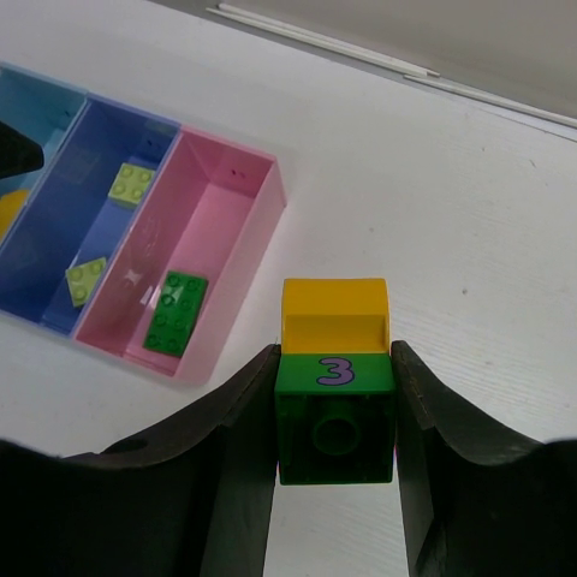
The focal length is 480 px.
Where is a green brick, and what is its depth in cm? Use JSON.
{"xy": [335, 399], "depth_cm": 12.1}
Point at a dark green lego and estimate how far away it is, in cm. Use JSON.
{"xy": [180, 299], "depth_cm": 36.8}
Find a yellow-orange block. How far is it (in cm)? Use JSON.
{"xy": [331, 315], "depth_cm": 13.9}
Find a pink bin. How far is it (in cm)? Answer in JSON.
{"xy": [204, 222], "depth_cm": 39.6}
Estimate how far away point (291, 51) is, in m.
0.444
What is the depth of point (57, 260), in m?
0.367
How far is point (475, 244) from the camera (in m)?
0.400
